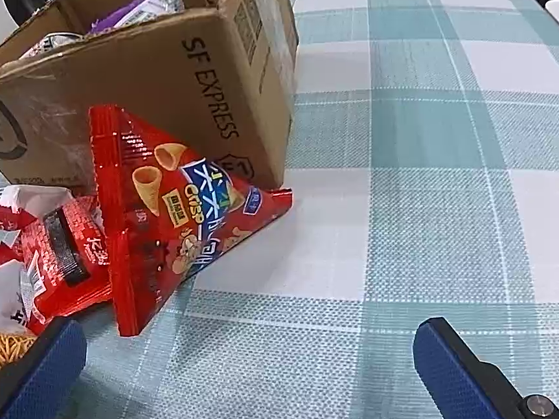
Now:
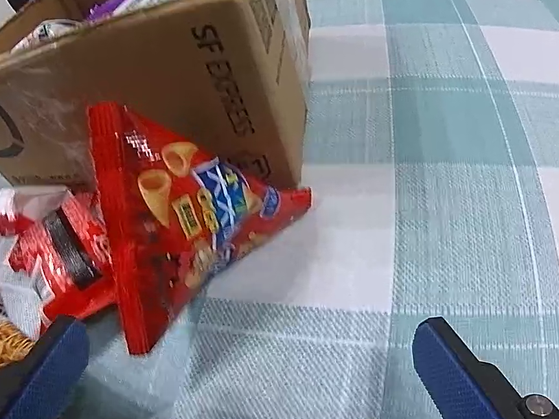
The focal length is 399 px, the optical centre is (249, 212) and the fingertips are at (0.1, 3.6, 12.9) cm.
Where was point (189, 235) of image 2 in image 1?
[177, 224]
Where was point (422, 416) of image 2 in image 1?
[397, 398]
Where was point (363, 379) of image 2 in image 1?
[337, 361]
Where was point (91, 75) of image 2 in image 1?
[92, 82]
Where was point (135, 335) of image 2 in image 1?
[125, 317]
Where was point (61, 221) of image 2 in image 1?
[60, 220]
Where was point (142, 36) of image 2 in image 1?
[139, 48]
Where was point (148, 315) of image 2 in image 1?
[138, 298]
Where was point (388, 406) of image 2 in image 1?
[359, 386]
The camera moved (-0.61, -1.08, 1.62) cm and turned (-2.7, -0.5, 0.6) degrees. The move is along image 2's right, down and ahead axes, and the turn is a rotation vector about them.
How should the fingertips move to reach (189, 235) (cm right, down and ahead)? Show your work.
Same point in image 1: (177, 224)
Lens distortion: small
Without the rotation = (177, 224) rotated by (2.7, 0.5, -0.6) degrees = (181, 206)
Disparity in y = 206 - 235 = -29 px
Pixels from centre = 206 - 212 = -6 px
Depth = (focal length * move down - pixels from centre * move ahead) / disparity = (399 * (-1.08) - (-6) * 1.62) / (-29) = (-430.92 - (-9.72)) / (-29) = -421.2 / (-29) = 14.5 cm
Right of the camera = (x - centre x) * depth / focal length = (189 - 249) * 14.5 / 399 = -2.2 cm
Down from the camera = (y - centre y) * depth / focal length = (235 - 212) * 14.5 / 399 = 0.8 cm
Offset = (right, down, depth) - fingertips = (-2.2, 0.8, 14.5) - (0.1, 3.6, 12.9) = (-2.3, -2.8, 1.6) cm
If I closed now, would that point be between the fingertips? no
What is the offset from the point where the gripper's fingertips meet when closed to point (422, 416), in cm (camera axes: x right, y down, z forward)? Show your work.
Same point in image 1: (397, 398)
Lens distortion: too large to triangulate
Depth by eye: about 12.7 cm
Right of the camera: about 6.6 cm
Down from the camera: about 7.8 cm
Offset = (right, down, depth) - fingertips = (6.6, 7.8, 12.7) - (0.1, 3.6, 12.9) = (6.5, 4.2, -0.2) cm
If I closed now, would that point be between the fingertips? no
